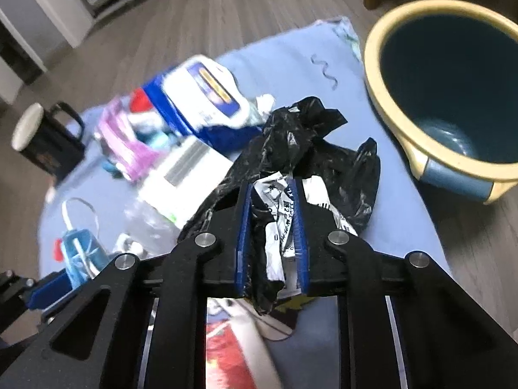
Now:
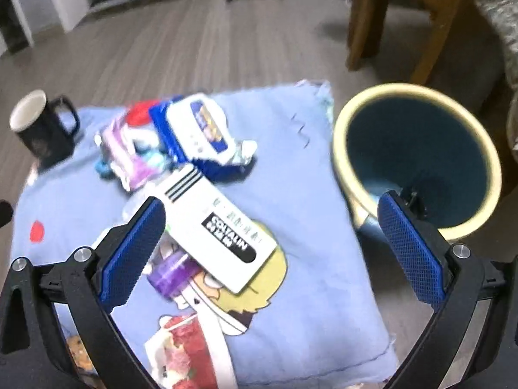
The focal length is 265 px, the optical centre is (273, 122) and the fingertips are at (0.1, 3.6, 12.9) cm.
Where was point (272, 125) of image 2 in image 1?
[291, 72]
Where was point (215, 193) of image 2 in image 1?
[228, 163]
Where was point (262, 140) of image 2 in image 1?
[280, 92]
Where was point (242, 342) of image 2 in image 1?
[289, 349]
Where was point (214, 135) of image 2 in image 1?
[222, 97]
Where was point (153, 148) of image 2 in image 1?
[158, 130]
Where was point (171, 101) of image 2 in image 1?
[166, 72]
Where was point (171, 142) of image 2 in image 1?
[173, 117]
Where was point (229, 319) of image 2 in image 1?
[270, 321]
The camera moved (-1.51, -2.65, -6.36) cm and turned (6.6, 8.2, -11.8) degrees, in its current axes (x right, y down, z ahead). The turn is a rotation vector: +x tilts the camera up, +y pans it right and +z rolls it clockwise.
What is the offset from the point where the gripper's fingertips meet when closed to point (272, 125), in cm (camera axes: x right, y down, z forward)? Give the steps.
In image 1: (291, 72)
Lens distortion: small
Corrected for the turn = (291, 72) rotated by (-6.6, -8.2, 11.8) degrees = (260, 104)
Shift in y = 104 - 125 = -21 px
Pixels from centre = 104 - 122 = -18 px
Depth = (focal length · move down - pixels from centre · move ahead) / shift = (265 · (-2.65) - (-18) · (-6.36)) / (-21) = (-702.25 - 114.48) / (-21) = -816.73 / (-21) = 38.9 cm
Right of the camera = (x - centre x) · depth / focal length = (272 - 273) · 38.9 / 265 = -0.1 cm
Down from the camera = (y - centre y) · depth / focal length = (125 - 122) · 38.9 / 265 = 0.4 cm
Offset = (right, down, depth) - fingertips = (-0.1, 0.4, 38.9) - (0.1, 3.6, 12.9) = (-0.2, -3.2, 26.0) cm
If I closed now, would that point be between the fingertips? no
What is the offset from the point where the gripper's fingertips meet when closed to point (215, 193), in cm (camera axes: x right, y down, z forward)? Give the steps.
In image 1: (228, 163)
Lens distortion: small
Corrected for the turn = (228, 163) rotated by (-6.6, -8.2, 11.8) degrees = (175, 182)
Shift in x = 175 - 215 = -40 px
Pixels from centre = 175 - 273 = -98 px
Depth = (focal length · move right - pixels from centre · move ahead) / shift = (265 · (-1.51) - (-98) · (-6.36)) / (-40) = (-400.15 - 623.28) / (-40) = -1023.43 / (-40) = 25.6 cm
Right of the camera ≈ -5.8 cm
Down from the camera ≈ 7.0 cm
Offset = (right, down, depth) - fingertips = (-5.8, 7.0, 25.6) - (0.1, 3.6, 12.9) = (-5.9, 3.4, 12.7) cm
If I closed now, would that point be between the fingertips? no
